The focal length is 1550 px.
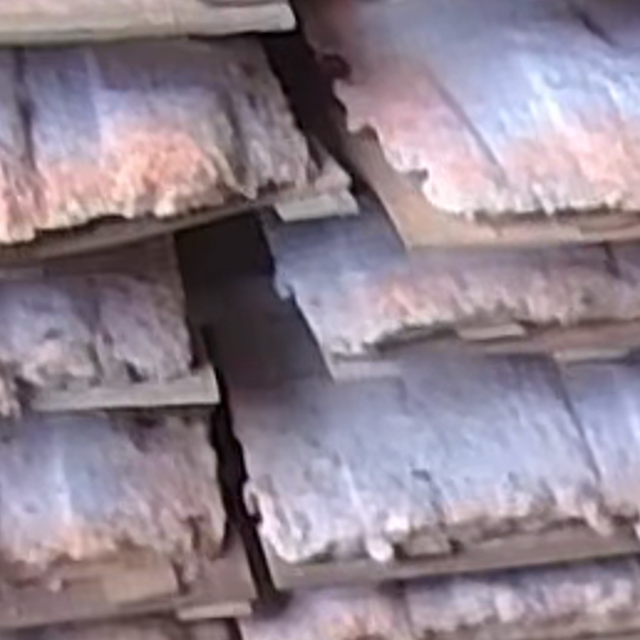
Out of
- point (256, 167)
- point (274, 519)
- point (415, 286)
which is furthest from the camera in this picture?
point (274, 519)

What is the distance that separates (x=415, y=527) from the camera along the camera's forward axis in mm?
603

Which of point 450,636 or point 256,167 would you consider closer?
point 256,167

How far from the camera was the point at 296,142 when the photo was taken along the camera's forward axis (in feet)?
1.646

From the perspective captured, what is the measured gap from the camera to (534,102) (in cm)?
51.1

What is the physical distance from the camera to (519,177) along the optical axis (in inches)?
19.43

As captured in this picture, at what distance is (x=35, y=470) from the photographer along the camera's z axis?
60.0 centimetres

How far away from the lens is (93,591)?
1.961 ft

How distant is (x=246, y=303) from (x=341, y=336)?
0.087 meters

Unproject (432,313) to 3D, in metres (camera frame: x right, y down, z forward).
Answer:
(0.039, -0.002, 0.546)

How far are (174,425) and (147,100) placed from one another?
18.2 cm

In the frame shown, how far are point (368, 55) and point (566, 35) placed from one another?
0.069 metres

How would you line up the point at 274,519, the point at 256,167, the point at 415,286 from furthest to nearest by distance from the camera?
1. the point at 274,519
2. the point at 415,286
3. the point at 256,167

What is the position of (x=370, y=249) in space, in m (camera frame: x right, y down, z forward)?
(0.018, -0.025, 0.563)

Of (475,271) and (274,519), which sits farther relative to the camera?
(274,519)

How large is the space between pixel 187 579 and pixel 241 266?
0.124m

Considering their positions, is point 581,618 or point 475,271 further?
point 581,618

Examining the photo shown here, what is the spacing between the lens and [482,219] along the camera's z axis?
0.491 m

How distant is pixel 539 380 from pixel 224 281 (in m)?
0.141

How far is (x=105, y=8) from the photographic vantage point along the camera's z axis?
17.13 inches

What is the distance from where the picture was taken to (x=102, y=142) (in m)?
0.468

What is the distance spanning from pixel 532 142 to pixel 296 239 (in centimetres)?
10.5

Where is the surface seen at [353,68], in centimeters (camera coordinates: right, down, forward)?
(1.1, -9.0, 56.1)
